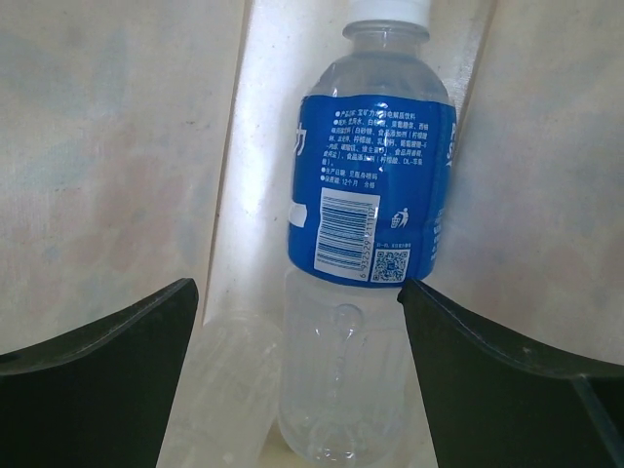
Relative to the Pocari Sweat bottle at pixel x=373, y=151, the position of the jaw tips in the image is lower.
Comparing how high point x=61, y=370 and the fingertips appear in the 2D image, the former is lower.
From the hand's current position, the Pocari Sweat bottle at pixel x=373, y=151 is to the right.
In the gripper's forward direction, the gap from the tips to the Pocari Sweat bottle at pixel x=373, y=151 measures 2.5 cm.
